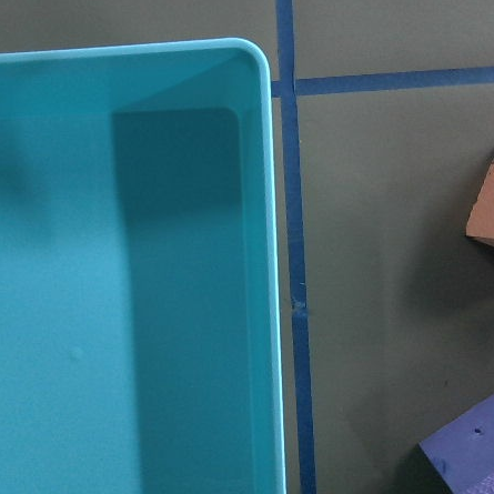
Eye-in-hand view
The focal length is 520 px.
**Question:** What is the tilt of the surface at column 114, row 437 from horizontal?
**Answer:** 0°

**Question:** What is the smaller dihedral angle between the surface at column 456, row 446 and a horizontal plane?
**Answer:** 87°

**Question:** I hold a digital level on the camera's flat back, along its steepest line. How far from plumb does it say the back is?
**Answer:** 84°

